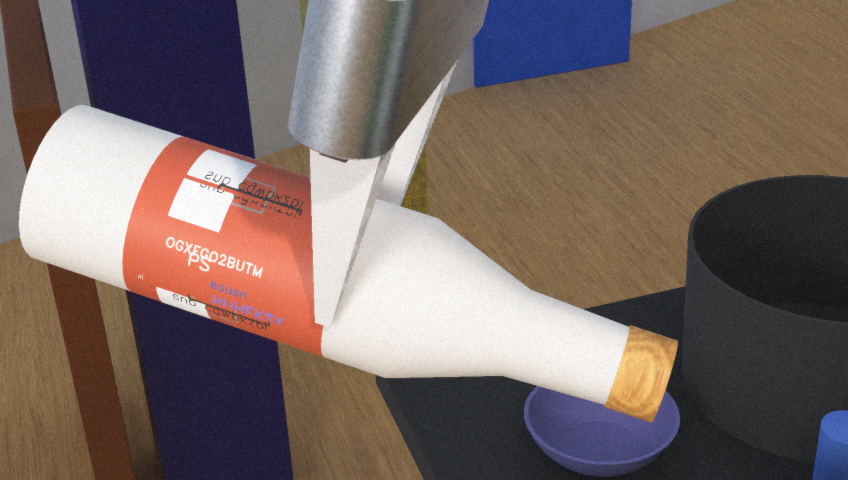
The segment joining the bottle at column 262, row 275 and the bowl at column 597, row 433 has a length of 49.5 cm.
In the depth comparison of the bottle at column 262, row 275 and pixel column 683, row 216, the closer one is the bottle at column 262, row 275.
Looking at pixel column 763, row 126 and the bowl at column 597, row 433, the camera sits closer to the bowl at column 597, row 433.
From the lens, pixel column 839, row 457 is about 75.5 cm away.
From the viewpoint of this photo, pixel column 632, row 99 is 360.4 cm away.
The image puts pixel column 413, row 7 at a depth of 33.6 cm.
